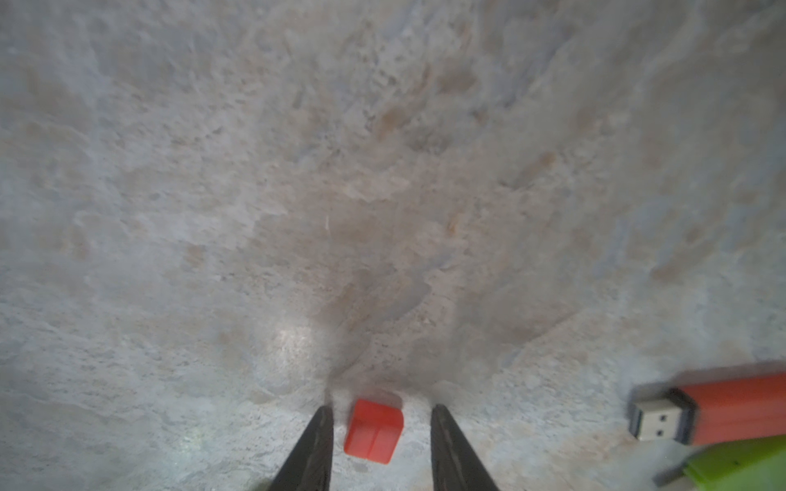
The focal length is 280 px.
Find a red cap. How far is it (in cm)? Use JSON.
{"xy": [373, 429], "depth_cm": 9.1}
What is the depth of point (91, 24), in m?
0.064
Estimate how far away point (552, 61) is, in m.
0.065
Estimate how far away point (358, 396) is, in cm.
9.7
